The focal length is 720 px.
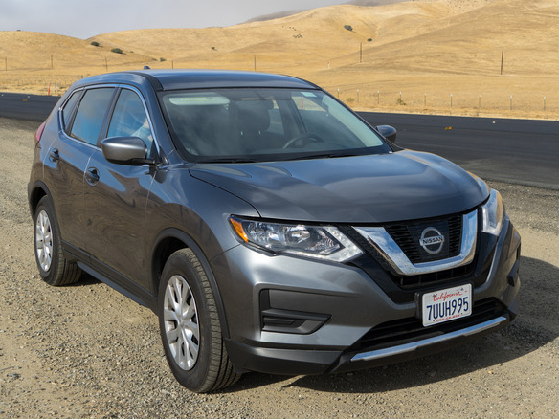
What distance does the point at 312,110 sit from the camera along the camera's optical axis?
214 inches

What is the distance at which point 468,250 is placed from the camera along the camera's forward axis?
381 cm

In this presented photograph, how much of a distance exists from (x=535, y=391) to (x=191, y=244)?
2076 millimetres

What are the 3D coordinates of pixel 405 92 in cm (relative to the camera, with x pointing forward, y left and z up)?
(5599, -988, 920)

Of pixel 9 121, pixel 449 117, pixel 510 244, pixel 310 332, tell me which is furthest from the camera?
pixel 449 117

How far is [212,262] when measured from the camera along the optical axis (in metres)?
3.73

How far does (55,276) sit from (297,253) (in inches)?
131

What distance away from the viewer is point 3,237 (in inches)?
318

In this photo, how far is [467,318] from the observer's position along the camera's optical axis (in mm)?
3933

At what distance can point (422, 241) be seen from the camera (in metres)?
3.66

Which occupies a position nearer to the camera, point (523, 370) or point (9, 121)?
point (523, 370)

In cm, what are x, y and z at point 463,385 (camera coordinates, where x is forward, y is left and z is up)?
(407, -105, -101)

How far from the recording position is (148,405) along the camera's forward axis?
3.96 meters

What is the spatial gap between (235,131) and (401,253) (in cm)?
169

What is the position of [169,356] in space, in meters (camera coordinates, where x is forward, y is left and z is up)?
(4.23, 0.64, -0.86)

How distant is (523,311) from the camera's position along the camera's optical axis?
208 inches

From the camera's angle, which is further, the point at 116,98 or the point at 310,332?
the point at 116,98

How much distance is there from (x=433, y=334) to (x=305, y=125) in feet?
6.71

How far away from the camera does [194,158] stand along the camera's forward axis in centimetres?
440

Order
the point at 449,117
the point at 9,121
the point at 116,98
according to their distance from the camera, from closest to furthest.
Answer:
1. the point at 116,98
2. the point at 9,121
3. the point at 449,117

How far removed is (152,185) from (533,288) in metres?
3.33

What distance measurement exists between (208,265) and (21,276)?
11.3ft

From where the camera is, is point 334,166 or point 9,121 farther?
point 9,121
